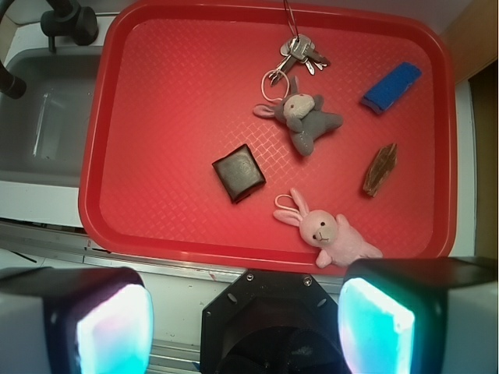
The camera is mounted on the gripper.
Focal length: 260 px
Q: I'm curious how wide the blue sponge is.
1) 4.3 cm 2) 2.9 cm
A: 2
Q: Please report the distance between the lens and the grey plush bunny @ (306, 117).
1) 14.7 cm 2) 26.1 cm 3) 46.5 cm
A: 2
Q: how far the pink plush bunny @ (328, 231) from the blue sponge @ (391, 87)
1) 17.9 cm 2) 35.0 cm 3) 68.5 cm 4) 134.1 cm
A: 1
